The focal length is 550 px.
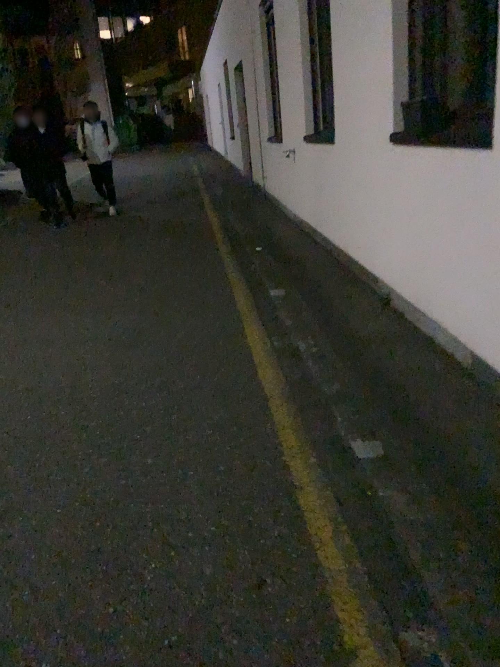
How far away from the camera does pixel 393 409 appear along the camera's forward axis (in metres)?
2.50

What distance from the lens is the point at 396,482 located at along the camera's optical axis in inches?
80.7

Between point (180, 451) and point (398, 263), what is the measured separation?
6.49ft

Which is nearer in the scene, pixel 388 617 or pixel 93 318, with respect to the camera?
pixel 388 617

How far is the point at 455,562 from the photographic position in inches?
65.5

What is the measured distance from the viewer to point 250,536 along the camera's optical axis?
1.90 meters

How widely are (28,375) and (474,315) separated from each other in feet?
8.18

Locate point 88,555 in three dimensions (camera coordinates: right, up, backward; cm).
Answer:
(-54, -77, -188)

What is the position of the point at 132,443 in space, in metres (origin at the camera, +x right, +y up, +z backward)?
(-0.53, -0.53, -2.51)

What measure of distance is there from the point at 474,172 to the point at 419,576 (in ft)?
5.75

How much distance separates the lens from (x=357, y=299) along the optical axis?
3.92 m

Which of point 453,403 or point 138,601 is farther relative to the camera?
point 453,403

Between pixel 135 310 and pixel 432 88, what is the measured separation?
8.27 feet

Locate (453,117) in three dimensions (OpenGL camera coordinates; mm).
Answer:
(1056, 1080, -2861)

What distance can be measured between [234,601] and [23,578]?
0.71 m

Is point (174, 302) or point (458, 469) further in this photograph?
point (174, 302)

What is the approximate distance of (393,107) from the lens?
3271 millimetres

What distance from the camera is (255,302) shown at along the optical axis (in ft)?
13.7

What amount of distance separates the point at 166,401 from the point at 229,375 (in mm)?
414

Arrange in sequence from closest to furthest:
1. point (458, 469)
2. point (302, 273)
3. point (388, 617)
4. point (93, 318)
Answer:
point (388, 617) < point (458, 469) < point (93, 318) < point (302, 273)

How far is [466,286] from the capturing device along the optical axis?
2.72 meters

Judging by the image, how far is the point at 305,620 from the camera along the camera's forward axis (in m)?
1.58

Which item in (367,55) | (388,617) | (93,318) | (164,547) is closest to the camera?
(388,617)
